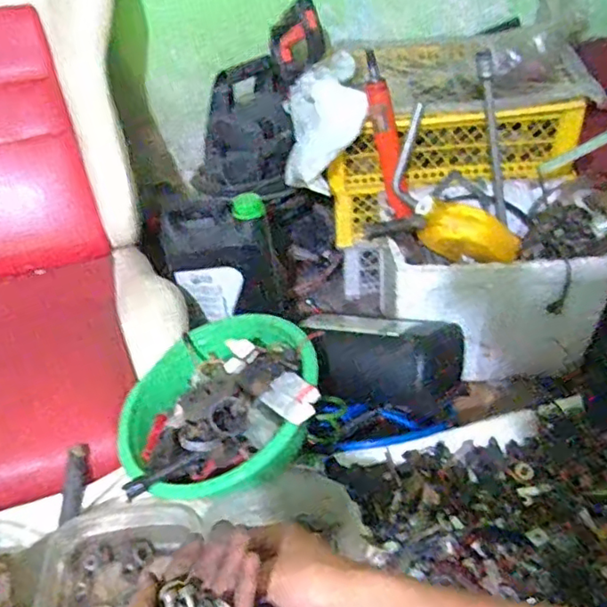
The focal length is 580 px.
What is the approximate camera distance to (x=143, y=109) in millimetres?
1284

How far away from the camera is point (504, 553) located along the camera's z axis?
665 mm

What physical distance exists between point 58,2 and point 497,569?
109.0cm

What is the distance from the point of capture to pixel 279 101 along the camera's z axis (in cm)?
106.8

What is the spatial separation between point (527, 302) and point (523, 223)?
190mm

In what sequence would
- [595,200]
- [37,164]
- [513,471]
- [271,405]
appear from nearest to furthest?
[271,405] < [513,471] < [595,200] < [37,164]

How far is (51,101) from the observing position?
1.06 metres

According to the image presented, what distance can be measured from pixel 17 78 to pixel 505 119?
2.848 ft

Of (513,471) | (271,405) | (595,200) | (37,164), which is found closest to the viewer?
(271,405)

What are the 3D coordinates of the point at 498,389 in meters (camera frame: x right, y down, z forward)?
(0.338, 0.149, 1.011)

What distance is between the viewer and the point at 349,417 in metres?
0.85

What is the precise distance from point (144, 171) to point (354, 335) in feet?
2.48

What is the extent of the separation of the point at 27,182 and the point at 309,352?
2.214 feet

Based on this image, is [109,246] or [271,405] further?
[109,246]

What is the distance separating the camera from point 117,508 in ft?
2.33

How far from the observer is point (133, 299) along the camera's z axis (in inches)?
37.03

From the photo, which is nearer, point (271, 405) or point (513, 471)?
point (271, 405)

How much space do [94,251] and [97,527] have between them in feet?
1.91

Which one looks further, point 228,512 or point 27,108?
point 27,108

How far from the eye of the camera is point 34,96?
1054mm

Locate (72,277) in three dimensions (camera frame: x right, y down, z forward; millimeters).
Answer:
(-432, -49, 1091)

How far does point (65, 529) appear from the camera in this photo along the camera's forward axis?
69.8 centimetres

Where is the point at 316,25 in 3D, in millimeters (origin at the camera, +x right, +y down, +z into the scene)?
(22, -476, 999)
